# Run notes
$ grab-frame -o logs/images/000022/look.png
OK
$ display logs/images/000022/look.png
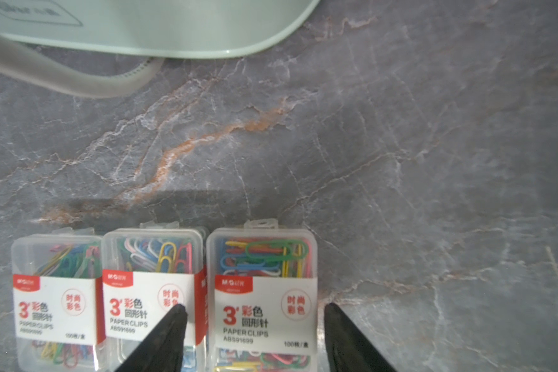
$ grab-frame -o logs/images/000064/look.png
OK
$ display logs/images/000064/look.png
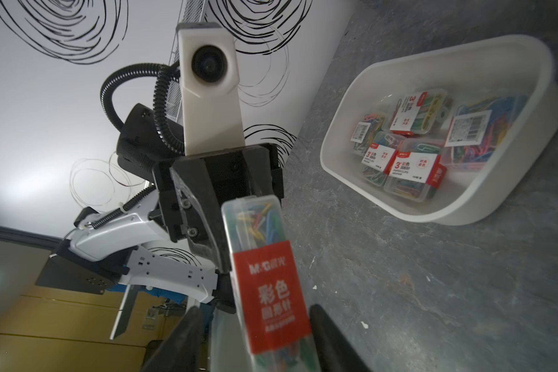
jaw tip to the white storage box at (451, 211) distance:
18 cm
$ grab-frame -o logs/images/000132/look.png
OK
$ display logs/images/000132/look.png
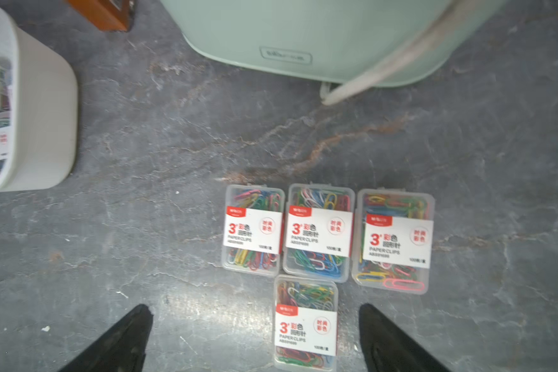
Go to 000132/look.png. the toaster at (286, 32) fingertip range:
15 cm
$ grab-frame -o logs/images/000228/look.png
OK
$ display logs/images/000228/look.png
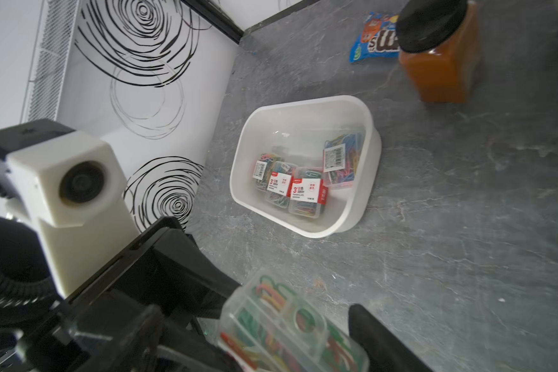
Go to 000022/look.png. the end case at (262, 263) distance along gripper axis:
1 cm
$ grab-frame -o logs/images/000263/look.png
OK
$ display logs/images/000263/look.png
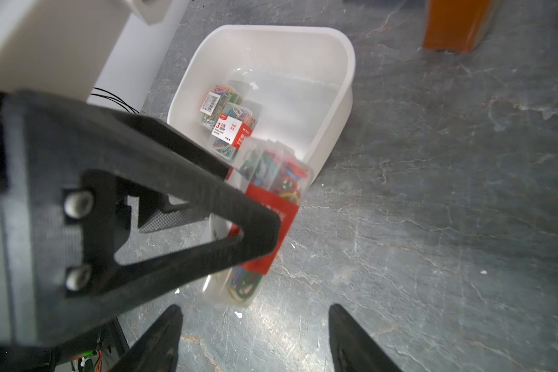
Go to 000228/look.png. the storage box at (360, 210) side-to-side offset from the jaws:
right: 12 cm
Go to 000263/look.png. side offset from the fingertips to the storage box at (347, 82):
right: 7 cm
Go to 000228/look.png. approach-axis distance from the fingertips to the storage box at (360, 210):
16 cm
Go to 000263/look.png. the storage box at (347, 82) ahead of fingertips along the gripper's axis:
13 cm
